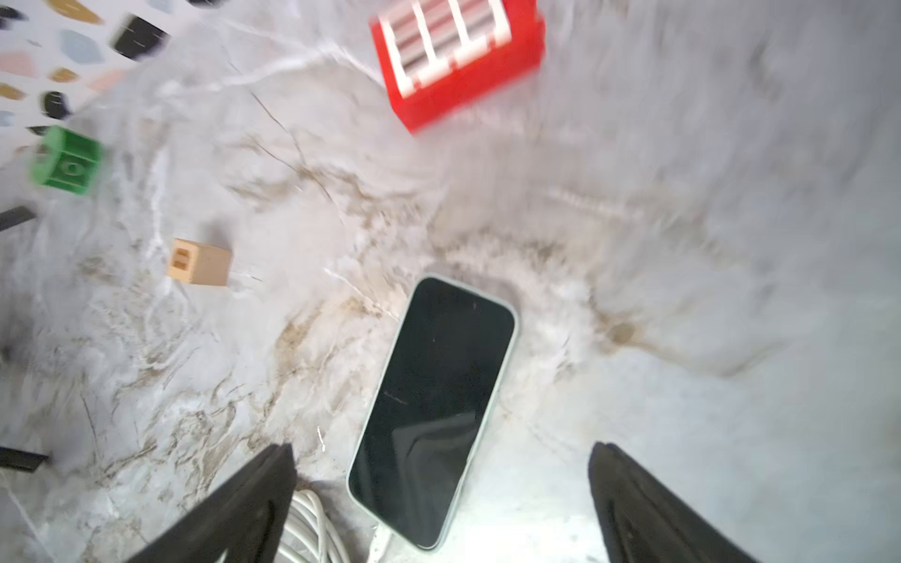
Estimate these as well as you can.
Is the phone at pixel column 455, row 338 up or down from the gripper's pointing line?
Down.

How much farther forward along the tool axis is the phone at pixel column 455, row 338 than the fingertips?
Roughly 9.9 centimeters.

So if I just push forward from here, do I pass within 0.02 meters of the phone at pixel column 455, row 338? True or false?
False.

